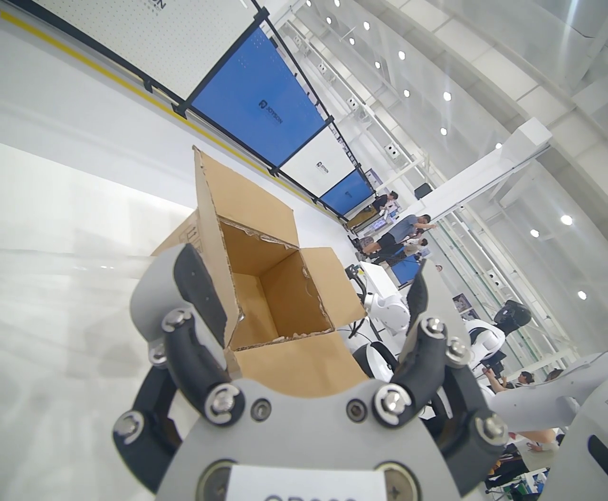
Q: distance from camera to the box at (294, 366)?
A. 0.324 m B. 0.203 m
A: A
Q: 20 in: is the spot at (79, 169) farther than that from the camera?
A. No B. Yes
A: B
